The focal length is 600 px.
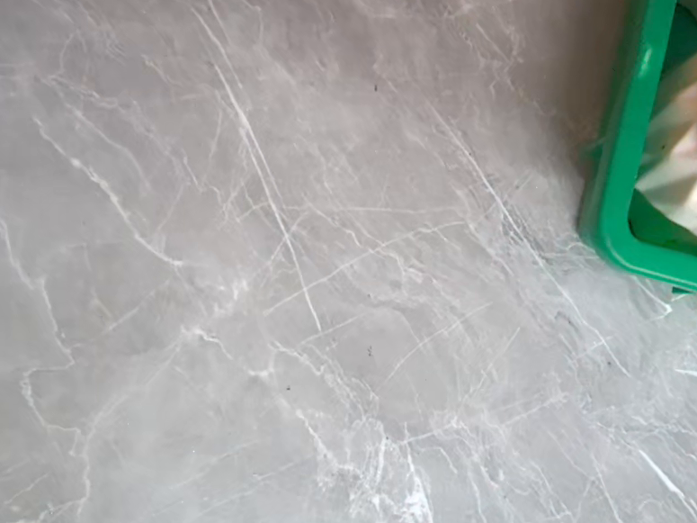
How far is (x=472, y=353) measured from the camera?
276mm

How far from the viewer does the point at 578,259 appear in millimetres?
278

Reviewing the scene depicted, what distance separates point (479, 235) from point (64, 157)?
0.604 feet

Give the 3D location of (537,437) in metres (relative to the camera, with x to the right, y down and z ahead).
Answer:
(0.090, 0.079, 0.274)

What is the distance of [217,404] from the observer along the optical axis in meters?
0.276

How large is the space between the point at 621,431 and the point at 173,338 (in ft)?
0.695

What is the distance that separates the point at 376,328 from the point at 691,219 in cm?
14.0

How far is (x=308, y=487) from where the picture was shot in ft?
0.899

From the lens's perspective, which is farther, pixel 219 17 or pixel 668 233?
pixel 219 17

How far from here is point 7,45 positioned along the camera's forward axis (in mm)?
285

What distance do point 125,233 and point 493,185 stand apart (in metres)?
0.165

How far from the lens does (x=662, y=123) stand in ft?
0.749

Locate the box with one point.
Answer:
[636, 220]

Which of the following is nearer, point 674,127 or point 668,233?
point 674,127

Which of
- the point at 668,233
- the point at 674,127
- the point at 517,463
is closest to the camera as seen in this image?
the point at 674,127

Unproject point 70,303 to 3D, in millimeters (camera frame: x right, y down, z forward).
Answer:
(-117, 18, 279)

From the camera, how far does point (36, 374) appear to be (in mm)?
278

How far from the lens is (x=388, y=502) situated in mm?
273
